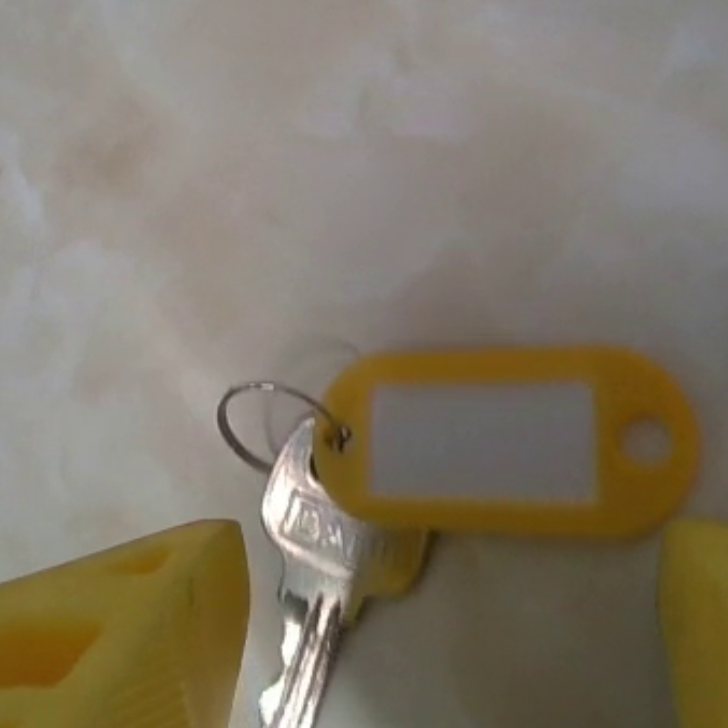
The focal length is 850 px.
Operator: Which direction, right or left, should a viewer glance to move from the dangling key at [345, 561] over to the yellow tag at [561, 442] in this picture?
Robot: Right
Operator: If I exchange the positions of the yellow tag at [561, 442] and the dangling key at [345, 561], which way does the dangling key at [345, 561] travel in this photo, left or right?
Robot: Right
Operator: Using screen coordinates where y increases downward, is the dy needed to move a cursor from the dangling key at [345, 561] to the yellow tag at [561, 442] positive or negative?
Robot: Negative
